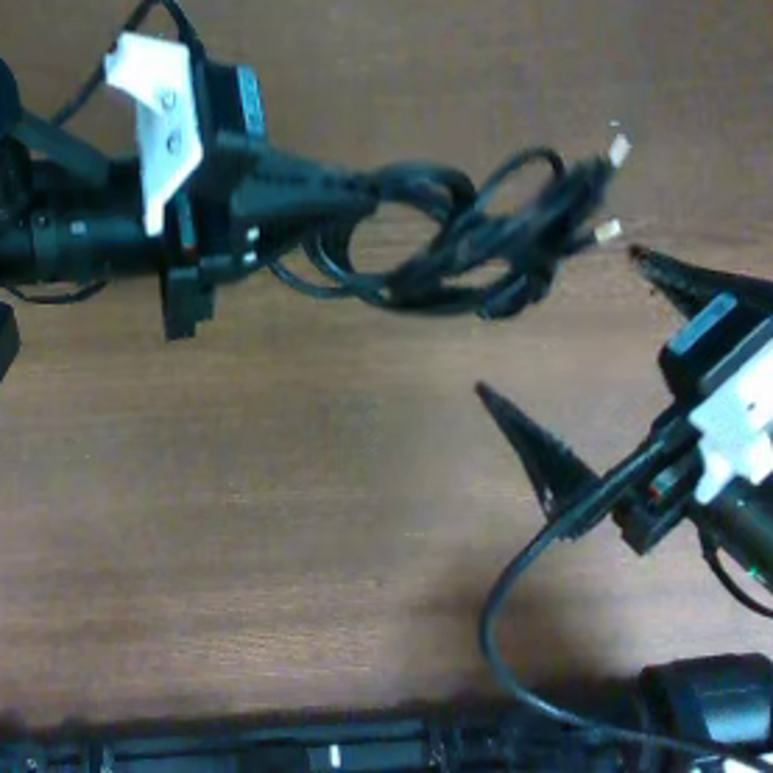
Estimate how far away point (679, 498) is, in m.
0.528
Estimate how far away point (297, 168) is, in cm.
55.9
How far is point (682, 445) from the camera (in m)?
0.534
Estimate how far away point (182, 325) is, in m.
0.560
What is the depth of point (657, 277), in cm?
60.6
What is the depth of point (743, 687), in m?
0.697
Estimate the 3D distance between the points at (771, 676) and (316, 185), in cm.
39.7
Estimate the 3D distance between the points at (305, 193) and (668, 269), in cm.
17.7
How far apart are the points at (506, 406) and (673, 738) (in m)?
0.254
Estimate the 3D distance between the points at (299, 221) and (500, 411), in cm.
12.7
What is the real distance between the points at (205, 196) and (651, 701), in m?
0.408
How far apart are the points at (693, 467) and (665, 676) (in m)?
0.236
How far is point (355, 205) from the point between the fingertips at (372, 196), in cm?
1.1
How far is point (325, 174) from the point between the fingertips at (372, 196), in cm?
2.9
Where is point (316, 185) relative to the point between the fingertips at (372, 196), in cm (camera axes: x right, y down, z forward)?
-2.7, -0.4, -2.0
